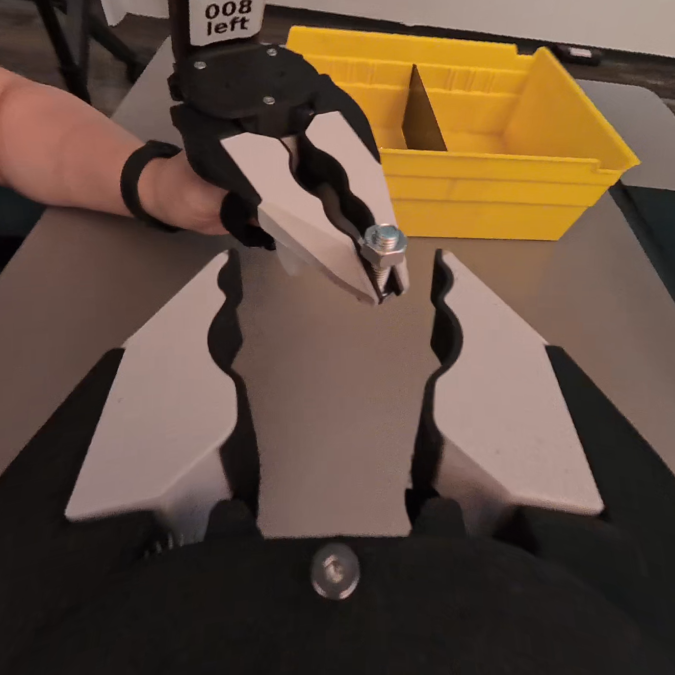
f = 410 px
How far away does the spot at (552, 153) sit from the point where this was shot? ~15.8 inches.
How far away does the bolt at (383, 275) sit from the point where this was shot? ~6.6 inches.
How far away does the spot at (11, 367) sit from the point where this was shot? ~11.3 inches.
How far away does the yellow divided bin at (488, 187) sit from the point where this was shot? ~12.8 inches.
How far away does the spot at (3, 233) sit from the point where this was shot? ~18.8 inches.
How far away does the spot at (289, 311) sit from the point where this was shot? ~13.0 inches.
